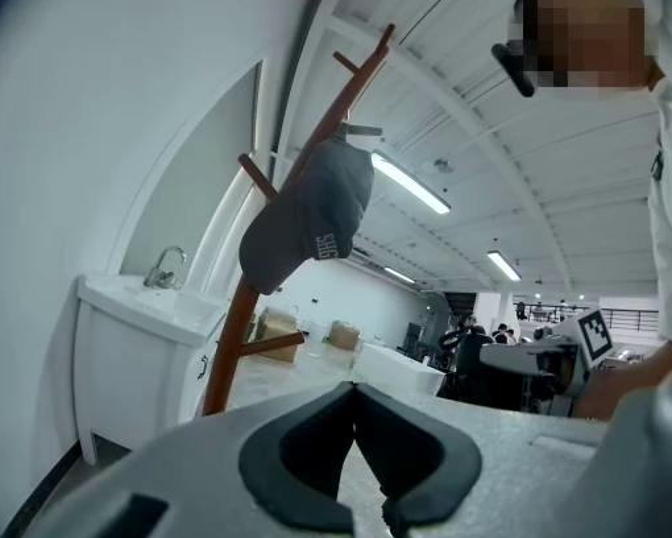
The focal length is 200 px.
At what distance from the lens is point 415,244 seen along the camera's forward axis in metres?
4.086

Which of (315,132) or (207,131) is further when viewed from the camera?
(207,131)

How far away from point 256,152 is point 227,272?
195.6cm

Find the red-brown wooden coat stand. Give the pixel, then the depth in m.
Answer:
(247, 315), 0.250 m

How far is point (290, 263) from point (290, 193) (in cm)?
9.0

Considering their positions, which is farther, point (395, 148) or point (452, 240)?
point (452, 240)

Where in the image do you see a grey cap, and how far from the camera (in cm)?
[314,216], 23.9 cm

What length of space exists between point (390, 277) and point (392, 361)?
8.888 ft

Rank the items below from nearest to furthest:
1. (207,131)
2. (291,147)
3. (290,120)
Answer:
(207,131)
(290,120)
(291,147)

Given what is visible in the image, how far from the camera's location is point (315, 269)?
493.3 centimetres

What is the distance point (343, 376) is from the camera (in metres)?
3.037

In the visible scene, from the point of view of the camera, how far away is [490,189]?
6.365 feet

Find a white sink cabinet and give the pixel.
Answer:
[128,348]

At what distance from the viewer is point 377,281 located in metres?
5.055

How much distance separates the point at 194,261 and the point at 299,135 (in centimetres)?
203.8

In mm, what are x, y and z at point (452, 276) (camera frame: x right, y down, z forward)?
(3112, 156, 4802)

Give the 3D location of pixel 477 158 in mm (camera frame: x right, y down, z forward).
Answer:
(1457, -1200, 1677)

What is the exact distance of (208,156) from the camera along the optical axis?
4.360ft

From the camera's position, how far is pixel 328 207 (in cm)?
23.5

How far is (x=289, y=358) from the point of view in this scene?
9.714 ft
